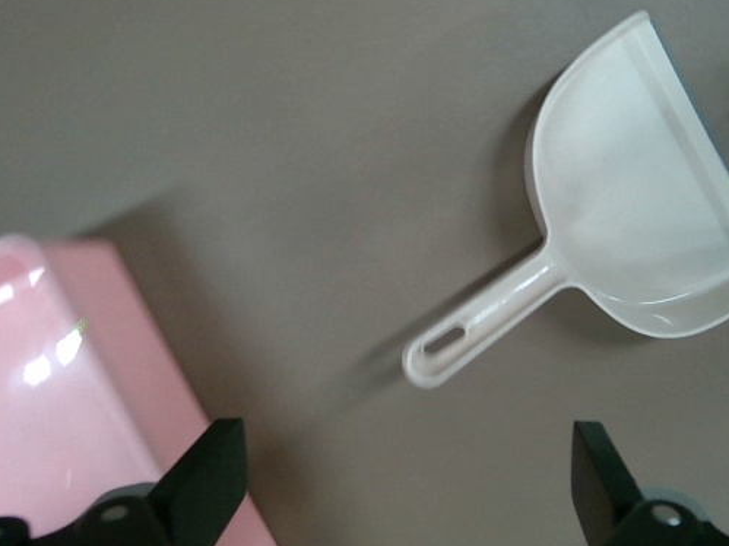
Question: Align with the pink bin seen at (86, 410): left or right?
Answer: In this image, the pink bin sits on the gripper's left.

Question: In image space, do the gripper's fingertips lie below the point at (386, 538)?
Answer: Nope.

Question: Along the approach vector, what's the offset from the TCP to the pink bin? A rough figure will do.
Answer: Along the gripper's pointing direction, the pink bin lies ahead of the fingertips by 24 cm.

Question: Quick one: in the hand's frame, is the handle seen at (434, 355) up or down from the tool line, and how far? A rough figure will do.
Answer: The TCP, moving up or down in the gripper frame to center on the handle seen at (434, 355), needs to go 3 cm down.

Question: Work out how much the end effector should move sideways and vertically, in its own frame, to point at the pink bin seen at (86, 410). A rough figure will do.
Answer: In the gripper's own frame, pointing the fingers straight at the pink bin seen at (86, 410) calls for a shift of 25 cm left and 9 cm down.

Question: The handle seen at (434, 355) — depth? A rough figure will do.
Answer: The distance from the camera to the handle is 38 cm.

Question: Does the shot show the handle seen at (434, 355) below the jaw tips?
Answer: Nope.

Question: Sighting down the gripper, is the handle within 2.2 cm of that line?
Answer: nope

